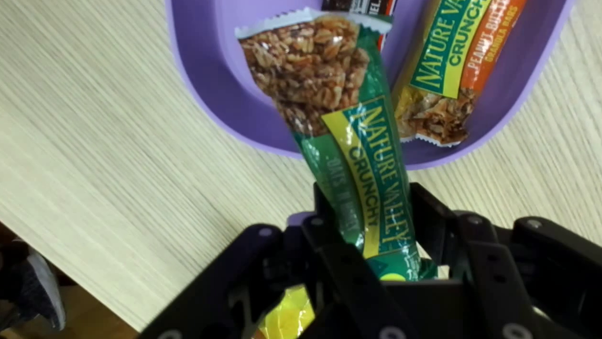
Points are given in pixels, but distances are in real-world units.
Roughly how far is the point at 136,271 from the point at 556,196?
32.2cm

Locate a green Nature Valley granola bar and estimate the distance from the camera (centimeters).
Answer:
[353, 146], 13.3 centimeters

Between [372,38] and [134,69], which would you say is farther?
[134,69]

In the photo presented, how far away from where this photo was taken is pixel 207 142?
0.772ft

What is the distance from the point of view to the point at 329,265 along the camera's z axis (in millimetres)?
93

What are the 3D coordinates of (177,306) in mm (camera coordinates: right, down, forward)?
(-30, 33, 86)

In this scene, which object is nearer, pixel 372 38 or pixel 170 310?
pixel 170 310

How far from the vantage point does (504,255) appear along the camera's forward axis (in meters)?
0.093

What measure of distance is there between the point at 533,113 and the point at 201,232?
23.9cm

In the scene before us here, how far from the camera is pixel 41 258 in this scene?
3.902ft

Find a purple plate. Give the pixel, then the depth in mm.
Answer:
(212,59), 197 mm

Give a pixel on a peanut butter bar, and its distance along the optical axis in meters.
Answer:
(451, 59), 0.166 meters

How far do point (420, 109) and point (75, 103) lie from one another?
217 millimetres

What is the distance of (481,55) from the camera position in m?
0.163

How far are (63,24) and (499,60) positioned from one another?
248 mm

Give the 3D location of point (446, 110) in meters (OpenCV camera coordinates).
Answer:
(0.075, -0.031, 0.179)

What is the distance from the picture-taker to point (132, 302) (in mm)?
316

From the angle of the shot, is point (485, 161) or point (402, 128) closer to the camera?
point (402, 128)

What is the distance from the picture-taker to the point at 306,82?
4.85 inches

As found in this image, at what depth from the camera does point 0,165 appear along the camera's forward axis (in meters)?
0.260
